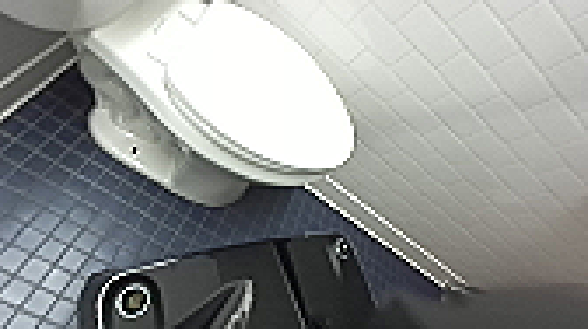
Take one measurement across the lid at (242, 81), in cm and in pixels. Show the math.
Real span ≈ 42.2 cm
Opposite edges: (186, 39), (345, 158)
Span in the image = √((345 - 186)² + (158 - 39)²) = 199 px
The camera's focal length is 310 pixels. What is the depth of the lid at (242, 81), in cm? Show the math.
Depth = focal length · real span / span in the image = 310 · 42.2 / 199 = 65.7 cm
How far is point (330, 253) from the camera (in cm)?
86.4
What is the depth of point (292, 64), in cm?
76.2
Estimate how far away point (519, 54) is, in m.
0.672
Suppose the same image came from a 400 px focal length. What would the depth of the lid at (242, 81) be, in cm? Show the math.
Depth = focal length · real span / span in the image = 400 · 42.2 / 199 = 84.8 cm
